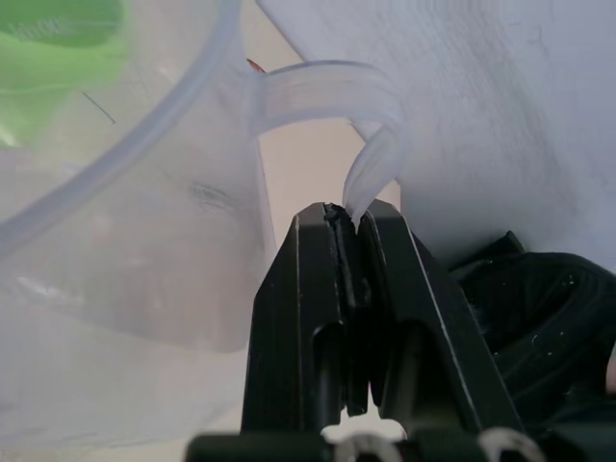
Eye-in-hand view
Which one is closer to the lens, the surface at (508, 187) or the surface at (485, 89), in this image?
surface at (485, 89)
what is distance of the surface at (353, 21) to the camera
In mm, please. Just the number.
520
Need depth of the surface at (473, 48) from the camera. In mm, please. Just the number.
518
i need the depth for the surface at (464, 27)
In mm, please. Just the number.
503
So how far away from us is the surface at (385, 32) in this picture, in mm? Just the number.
527
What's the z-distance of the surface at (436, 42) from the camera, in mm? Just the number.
523
